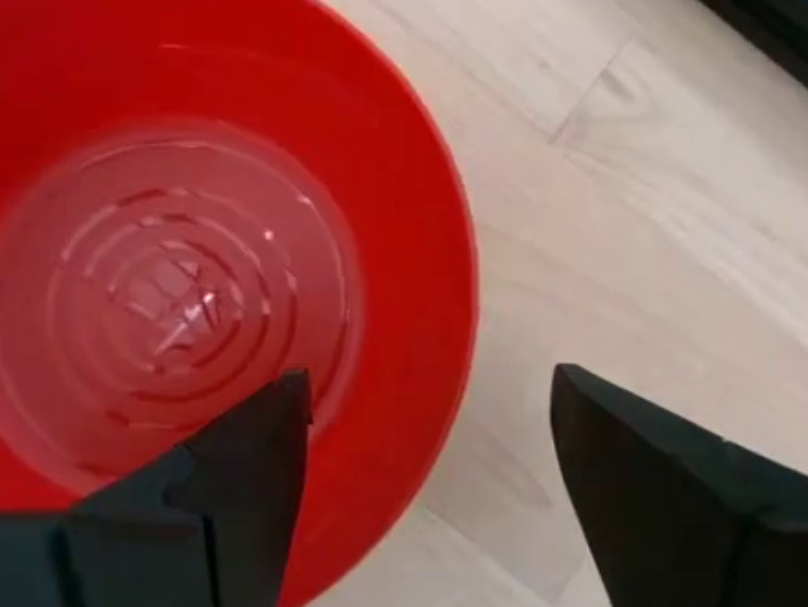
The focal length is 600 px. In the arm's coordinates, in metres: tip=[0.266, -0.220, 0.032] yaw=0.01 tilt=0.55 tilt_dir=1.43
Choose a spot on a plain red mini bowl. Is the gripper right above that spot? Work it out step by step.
Plain red mini bowl: pixel (120, 213)
Going straight down, the gripper lands at: (408, 390)
Offset right in the picture ≈ -0.068 m
Offset up in the picture ≈ 0.042 m
Picture right, in the arm's axes = (cos(yaw), sin(yaw)) = (cos(0.01), sin(0.01)) = (1.000, 0.010)
Picture up, in the arm's axes = (-sin(yaw), cos(yaw)) = (-0.010, 1.000)
Move = offset right * picture right + offset up * picture up = -0.068 * (1.000, 0.010) + 0.042 * (-0.010, 1.000) = (-0.068, 0.041) m
Target = tip + move = (0.266, -0.220) + (-0.068, 0.041) = (0.198, -0.179) m
Length of the move = sqrt((-0.068)^2 + 0.041^2) = 0.079 m
Lined up (within 0.02 m)? 0.079 >= 0.02, so no
